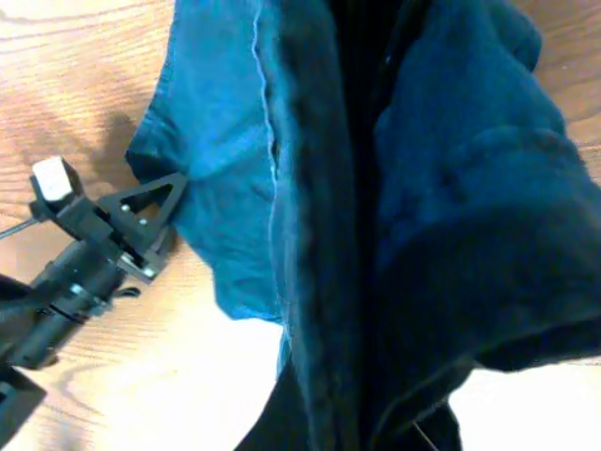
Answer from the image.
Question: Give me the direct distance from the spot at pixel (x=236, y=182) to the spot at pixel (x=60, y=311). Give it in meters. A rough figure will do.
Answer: I'd say 0.18 m.

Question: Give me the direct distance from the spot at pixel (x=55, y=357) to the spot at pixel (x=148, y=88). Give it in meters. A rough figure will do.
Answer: I'd say 0.27 m.

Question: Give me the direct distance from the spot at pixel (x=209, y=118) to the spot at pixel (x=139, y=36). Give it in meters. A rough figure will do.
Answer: I'd say 0.12 m.

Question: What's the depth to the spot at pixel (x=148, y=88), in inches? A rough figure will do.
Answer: The camera is 17 in from the spot at pixel (x=148, y=88).

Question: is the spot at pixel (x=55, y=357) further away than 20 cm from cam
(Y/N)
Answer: Y

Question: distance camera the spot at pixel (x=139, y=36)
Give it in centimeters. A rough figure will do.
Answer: The camera is 42 cm from the spot at pixel (x=139, y=36).

